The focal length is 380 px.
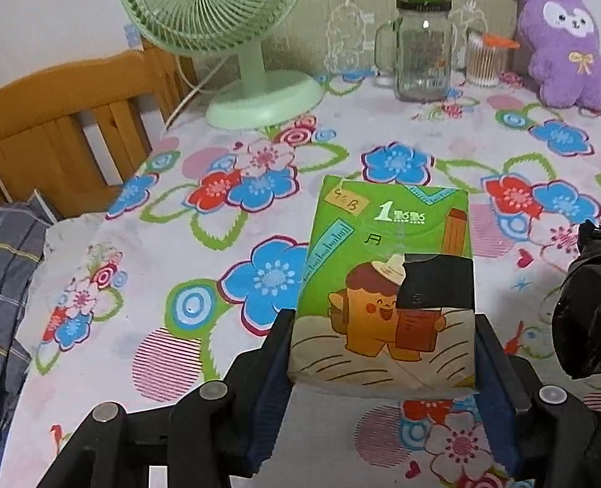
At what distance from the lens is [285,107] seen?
1.576 feet

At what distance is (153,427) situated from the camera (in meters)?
0.074

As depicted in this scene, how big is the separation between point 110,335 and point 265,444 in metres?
0.249

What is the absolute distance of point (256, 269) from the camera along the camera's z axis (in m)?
0.302

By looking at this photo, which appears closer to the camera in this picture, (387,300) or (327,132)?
(387,300)

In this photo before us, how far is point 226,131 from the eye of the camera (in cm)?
48.6

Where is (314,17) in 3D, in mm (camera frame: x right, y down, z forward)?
(7, -358, 530)

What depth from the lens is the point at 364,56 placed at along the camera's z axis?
1.858 feet

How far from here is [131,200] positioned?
405 mm

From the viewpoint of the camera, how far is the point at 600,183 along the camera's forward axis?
0.300m

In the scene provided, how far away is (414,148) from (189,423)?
37.6cm

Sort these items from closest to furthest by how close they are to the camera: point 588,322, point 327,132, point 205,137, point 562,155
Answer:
point 588,322 < point 562,155 < point 327,132 < point 205,137

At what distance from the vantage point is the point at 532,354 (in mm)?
203

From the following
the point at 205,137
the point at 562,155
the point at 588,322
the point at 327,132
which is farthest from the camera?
the point at 205,137

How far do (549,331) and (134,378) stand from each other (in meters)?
0.292

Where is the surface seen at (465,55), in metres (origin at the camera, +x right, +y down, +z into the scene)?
(0.245, -0.294, 0.496)

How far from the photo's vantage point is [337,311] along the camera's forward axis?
0.340 ft

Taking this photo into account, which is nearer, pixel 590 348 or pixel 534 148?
pixel 590 348

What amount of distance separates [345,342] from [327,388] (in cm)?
1.4

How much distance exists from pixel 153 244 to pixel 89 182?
22.60 inches

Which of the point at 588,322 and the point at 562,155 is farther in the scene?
the point at 562,155

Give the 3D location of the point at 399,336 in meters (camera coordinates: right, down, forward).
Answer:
(0.026, 0.025, 0.098)

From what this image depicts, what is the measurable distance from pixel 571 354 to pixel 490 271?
0.536 feet
